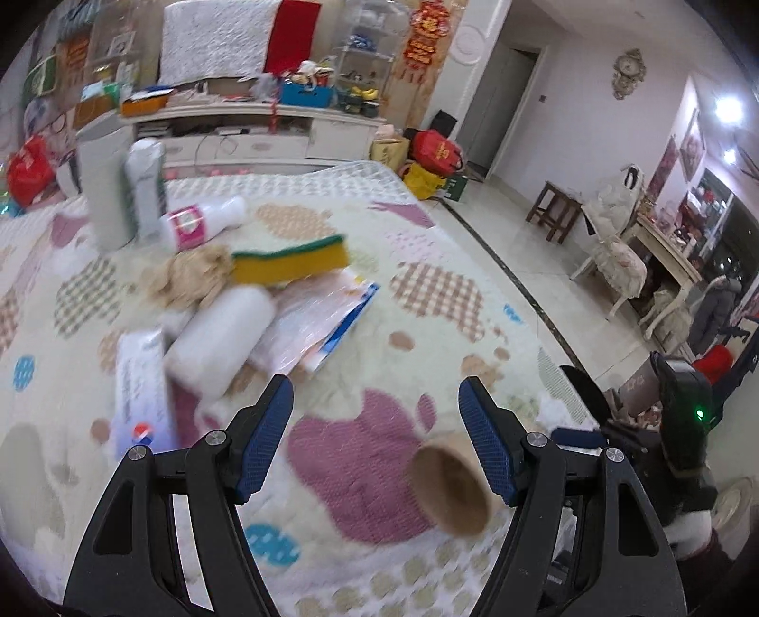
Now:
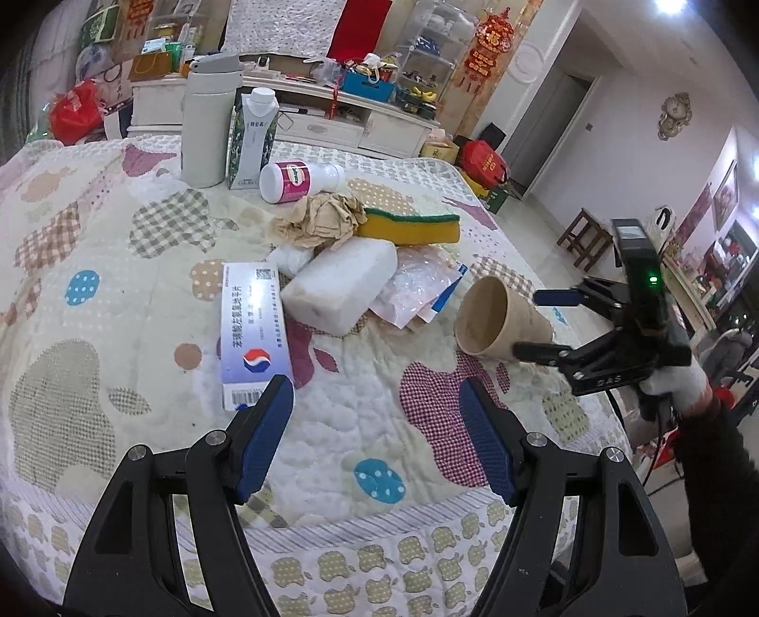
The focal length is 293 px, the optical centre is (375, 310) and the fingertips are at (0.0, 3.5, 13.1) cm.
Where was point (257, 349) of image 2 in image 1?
[142, 424]
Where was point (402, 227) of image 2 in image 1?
[274, 265]
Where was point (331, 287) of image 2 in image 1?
[193, 354]
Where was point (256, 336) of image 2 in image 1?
[141, 411]
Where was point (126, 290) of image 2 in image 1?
[54, 372]
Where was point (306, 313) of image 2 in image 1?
[183, 381]
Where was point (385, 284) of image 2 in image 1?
[263, 333]
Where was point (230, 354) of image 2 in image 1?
[123, 430]
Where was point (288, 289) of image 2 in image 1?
[167, 357]
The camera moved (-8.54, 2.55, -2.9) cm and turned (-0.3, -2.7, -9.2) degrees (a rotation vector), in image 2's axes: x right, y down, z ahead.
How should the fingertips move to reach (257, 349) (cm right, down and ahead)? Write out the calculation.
Match in image 1: (142, 424)
Lens distortion: too large to triangulate
Estimated depth ≈ 17.9 cm
Right of the camera ≈ -7.7 cm
Down from the camera ≈ 2.5 cm
Offset = (right, down, depth) - fingertips = (-7.7, 2.5, 17.9) - (0.0, 3.5, 13.1) = (-7.7, -1.0, 4.8) cm
Is that point where the fingertips would close? no
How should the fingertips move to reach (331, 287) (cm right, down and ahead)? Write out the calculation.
Match in image 1: (193, 354)
Lens distortion: too large to triangulate
Estimated depth ≈ 20.4 cm
Right of the camera = (x - centre x) * depth / focal length = (331 - 375) * 20.4 / 293 = -3.1 cm
Down from the camera = (y - centre y) * depth / focal length = (287 - 310) * 20.4 / 293 = -1.6 cm
Offset = (right, down, depth) - fingertips = (-3.1, -1.6, 20.4) - (0.0, 3.5, 13.1) = (-3.1, -5.1, 7.3) cm
Is that point where the fingertips would close? no
